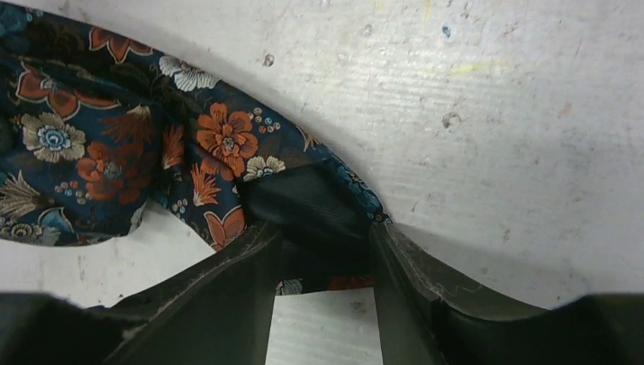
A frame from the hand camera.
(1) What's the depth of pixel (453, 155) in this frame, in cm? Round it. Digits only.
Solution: 14
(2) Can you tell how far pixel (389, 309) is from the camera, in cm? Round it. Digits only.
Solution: 12
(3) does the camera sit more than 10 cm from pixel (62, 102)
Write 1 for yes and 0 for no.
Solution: 1
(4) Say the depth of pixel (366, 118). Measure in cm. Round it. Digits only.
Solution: 15
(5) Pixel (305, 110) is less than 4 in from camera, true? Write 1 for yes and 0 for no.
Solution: 0
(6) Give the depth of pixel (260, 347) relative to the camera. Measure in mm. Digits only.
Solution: 120
